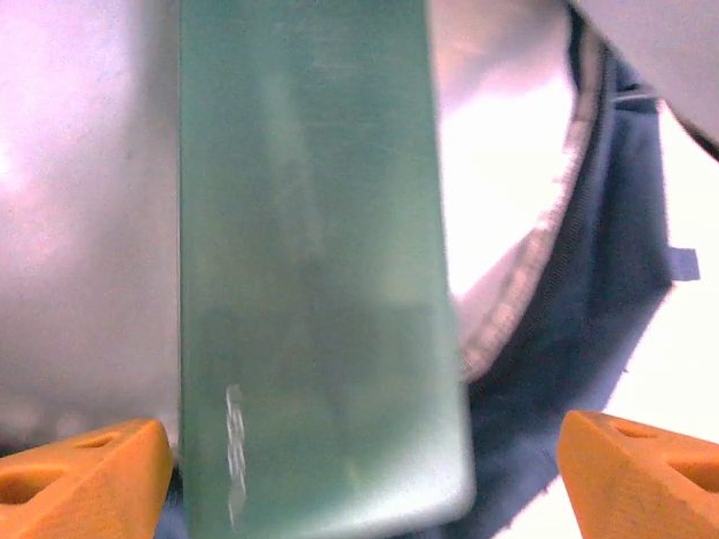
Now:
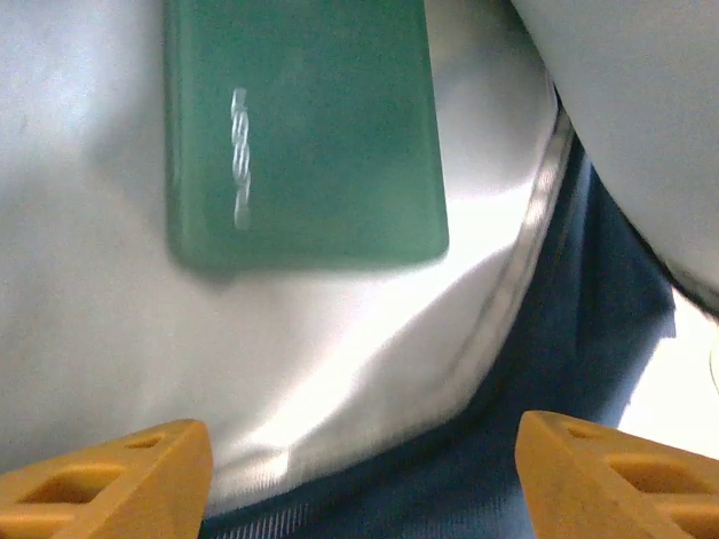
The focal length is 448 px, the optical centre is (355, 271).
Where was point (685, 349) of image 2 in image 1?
[712, 297]
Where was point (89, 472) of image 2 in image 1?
on the gripper
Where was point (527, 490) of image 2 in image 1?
on the gripper
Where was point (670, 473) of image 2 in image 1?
on the gripper
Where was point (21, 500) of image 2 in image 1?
on the gripper
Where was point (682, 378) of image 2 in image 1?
[708, 323]
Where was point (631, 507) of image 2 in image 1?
on the gripper
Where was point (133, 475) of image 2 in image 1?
on the gripper
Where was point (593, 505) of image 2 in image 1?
on the gripper
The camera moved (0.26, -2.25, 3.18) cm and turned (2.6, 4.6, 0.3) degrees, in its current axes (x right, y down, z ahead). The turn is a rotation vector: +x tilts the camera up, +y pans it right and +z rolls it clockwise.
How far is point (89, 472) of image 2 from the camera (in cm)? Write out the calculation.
Same point in image 1: it moves with the camera, so can't triangulate
Depth: about 7.2 cm
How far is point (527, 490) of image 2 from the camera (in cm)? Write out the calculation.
Same point in image 1: it moves with the camera, so can't triangulate
Depth: about 9.0 cm
